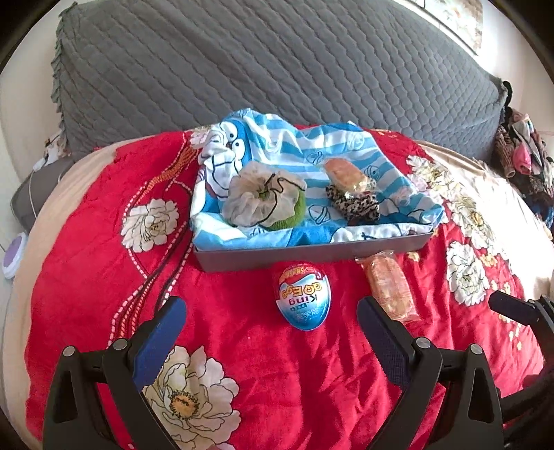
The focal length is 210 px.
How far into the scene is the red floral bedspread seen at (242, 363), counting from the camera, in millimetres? 170 mm
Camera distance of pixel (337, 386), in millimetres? 156 mm
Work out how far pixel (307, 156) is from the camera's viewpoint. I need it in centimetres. 34.9 cm
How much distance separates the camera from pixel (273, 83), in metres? 0.470 m
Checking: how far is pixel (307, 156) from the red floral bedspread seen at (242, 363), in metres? 0.323 m
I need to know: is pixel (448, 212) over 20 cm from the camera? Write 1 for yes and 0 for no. 1
